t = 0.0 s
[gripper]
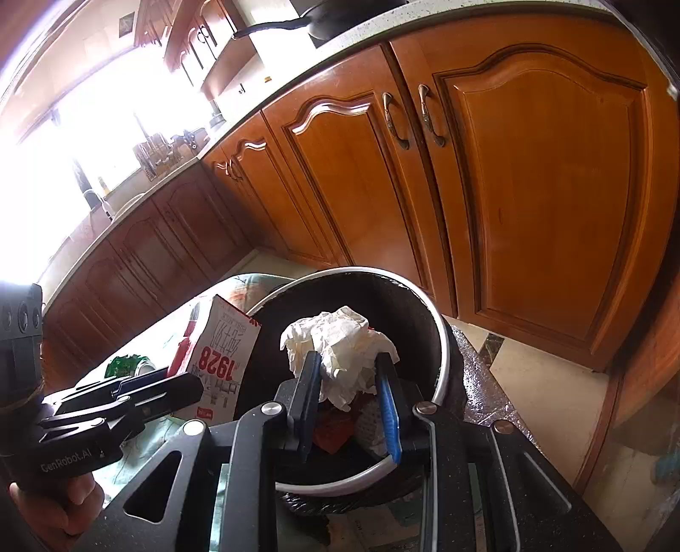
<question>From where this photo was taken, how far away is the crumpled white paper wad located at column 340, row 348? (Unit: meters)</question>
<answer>Roughly 0.111 meters from the viewpoint.</answer>
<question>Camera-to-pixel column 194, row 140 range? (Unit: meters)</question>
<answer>I'd estimate 1.301 meters.</answer>
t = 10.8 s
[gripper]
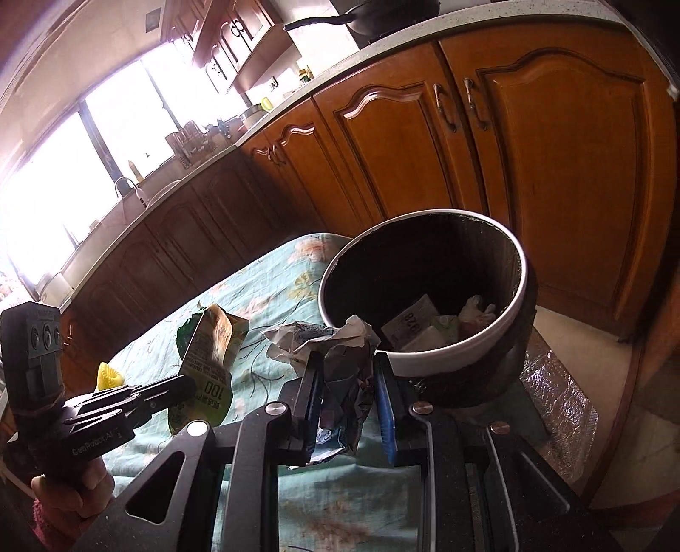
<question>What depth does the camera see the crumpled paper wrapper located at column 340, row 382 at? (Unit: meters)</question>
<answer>Depth: 0.111 meters.</answer>
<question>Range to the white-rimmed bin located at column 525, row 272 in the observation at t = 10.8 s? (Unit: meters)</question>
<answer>I'd estimate 0.161 meters.</answer>
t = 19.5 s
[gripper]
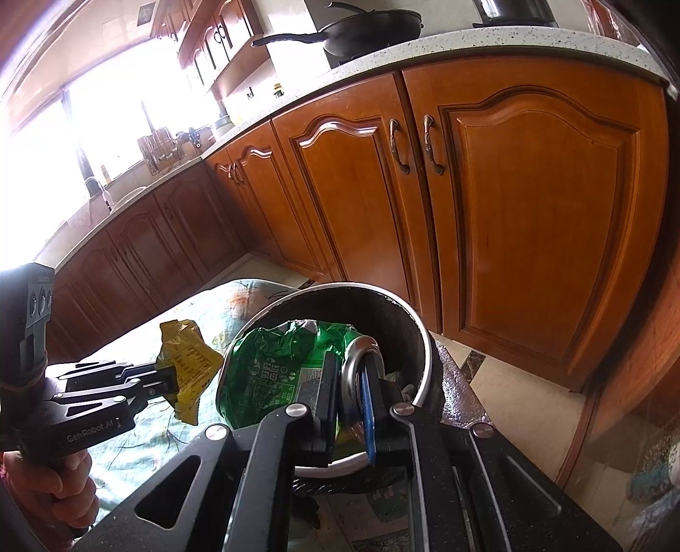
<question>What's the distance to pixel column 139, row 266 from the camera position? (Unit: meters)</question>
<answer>Estimated at 1.116 meters.</answer>
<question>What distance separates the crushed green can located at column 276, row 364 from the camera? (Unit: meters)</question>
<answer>Somewhere near 0.130 meters.</answer>
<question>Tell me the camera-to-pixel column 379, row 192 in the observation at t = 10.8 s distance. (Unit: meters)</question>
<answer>I'd estimate 0.738 meters.</answer>
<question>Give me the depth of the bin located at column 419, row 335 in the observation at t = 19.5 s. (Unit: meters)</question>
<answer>About 0.209 meters.</answer>
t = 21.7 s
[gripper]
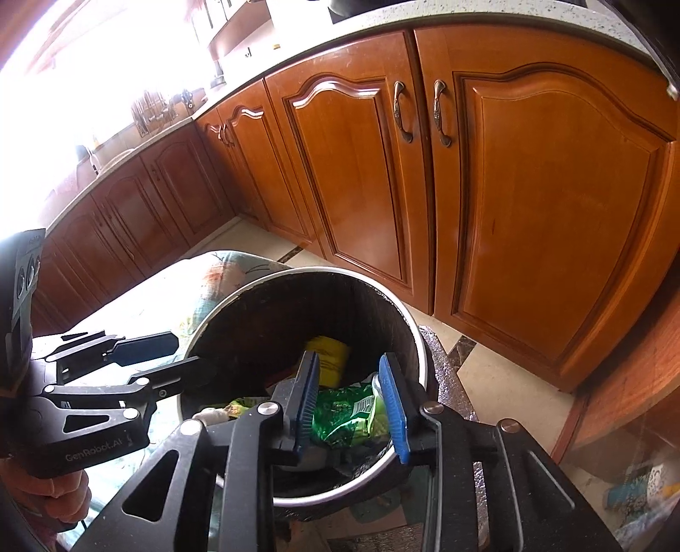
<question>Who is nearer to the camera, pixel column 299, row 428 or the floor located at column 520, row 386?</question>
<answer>Closer: pixel column 299, row 428</answer>
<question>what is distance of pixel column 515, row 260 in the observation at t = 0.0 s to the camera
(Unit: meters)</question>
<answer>Estimated at 0.395 meters.</answer>
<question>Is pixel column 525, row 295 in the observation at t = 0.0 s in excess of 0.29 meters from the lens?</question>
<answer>Yes</answer>
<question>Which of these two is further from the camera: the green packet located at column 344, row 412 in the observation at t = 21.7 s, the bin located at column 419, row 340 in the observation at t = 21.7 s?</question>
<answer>Looks like the green packet.</answer>
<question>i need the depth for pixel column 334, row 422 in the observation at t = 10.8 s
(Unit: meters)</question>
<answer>Pixel column 334, row 422 in the observation at t = 10.8 s sits about 0.109 meters away.</answer>
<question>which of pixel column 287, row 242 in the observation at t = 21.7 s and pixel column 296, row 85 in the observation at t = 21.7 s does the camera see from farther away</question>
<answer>My answer is pixel column 287, row 242 in the observation at t = 21.7 s.</answer>
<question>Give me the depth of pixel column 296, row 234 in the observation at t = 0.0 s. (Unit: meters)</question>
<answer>That's 0.962 meters.</answer>
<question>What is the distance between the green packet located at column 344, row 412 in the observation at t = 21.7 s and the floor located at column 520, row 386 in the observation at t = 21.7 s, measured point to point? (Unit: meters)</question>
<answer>0.512 meters</answer>
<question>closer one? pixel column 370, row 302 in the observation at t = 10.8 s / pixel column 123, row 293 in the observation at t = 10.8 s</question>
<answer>Pixel column 370, row 302 in the observation at t = 10.8 s, it seems.</answer>
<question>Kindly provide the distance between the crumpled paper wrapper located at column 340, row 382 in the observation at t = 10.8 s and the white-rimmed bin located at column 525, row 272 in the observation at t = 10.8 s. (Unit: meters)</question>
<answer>Just about 0.155 meters.</answer>
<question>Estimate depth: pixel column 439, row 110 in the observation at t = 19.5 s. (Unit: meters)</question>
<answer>0.312 meters or so.</answer>
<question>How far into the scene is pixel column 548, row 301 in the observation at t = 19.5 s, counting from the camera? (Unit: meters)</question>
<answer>0.373 meters.</answer>
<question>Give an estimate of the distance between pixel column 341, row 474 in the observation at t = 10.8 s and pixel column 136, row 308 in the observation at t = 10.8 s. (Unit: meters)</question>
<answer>That's roughly 1.608 meters.</answer>
